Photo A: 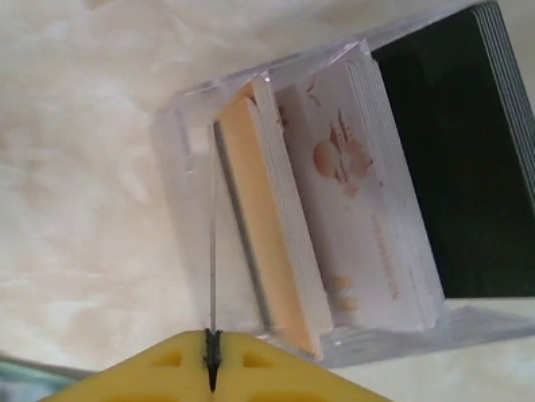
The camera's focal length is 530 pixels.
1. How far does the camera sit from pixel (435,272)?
The camera is separated from pixel (435,272) by 16.8 cm.
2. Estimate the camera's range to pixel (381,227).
The distance from the camera to pixel (381,227) is 17.0 cm.
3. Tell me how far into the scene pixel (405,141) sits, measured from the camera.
Relative to the camera, pixel (405,141) sits at a depth of 17.6 cm.
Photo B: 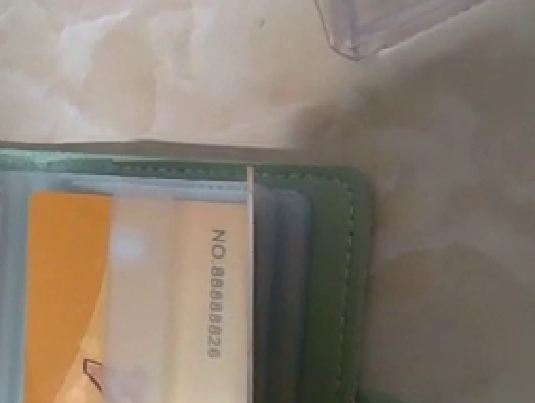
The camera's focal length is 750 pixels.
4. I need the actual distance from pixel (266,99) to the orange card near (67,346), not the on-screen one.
A straight line from pixel (266,99) to the orange card near (67,346) would be 6.8 cm long.
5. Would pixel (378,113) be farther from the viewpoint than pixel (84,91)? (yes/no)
no
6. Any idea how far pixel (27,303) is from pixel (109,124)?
The actual distance between pixel (27,303) and pixel (109,124) is close to 4.4 cm.
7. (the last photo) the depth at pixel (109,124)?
The camera is separated from pixel (109,124) by 17.0 cm.
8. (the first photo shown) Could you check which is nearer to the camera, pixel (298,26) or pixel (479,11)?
Looking at pixel (298,26) and pixel (479,11), the camera sits closer to pixel (479,11).
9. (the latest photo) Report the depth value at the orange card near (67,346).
Looking through the camera, the orange card near (67,346) is about 15.9 cm away.
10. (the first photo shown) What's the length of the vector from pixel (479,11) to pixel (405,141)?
The 3D distance between pixel (479,11) and pixel (405,141) comes to 4.4 cm.
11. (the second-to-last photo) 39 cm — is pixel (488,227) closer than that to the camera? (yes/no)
yes
